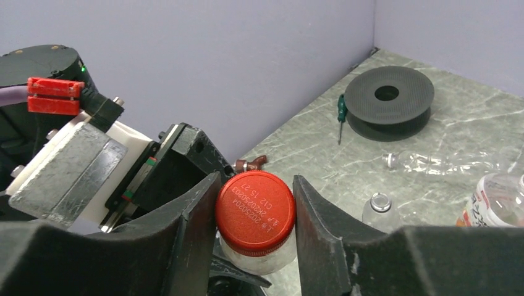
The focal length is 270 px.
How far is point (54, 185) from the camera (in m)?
0.11
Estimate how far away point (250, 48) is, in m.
0.62
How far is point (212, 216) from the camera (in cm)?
12.4
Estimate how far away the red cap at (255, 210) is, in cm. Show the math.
True span ≈ 3.9 cm
Edge pixels: (255, 171), (255, 256)
Apparent span = 256 − 171 = 85 px
Distance from the camera = focal length × true span ÷ apparent span = 270 × 3.9 ÷ 85 = 12.4 cm
